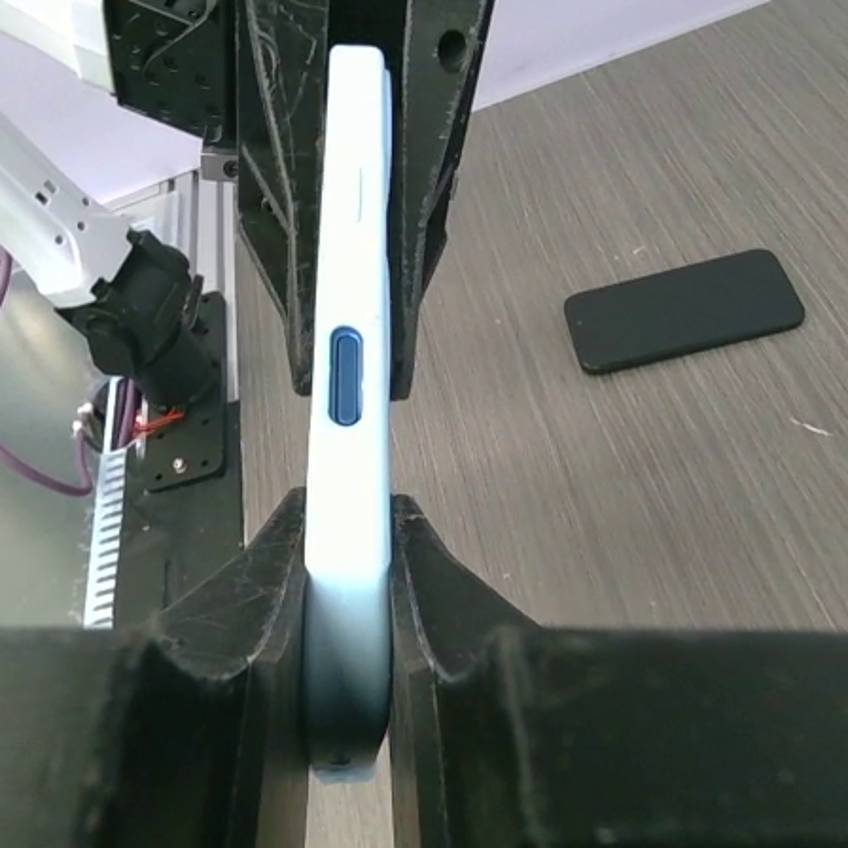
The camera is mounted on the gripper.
**What is the longest dimension of the phone located at (695, 307)?
(A) 146 millimetres
(B) 257 millimetres**
A

**The phone located at (695, 307) is how far from the camera?
(A) 750 millimetres
(B) 505 millimetres**
B

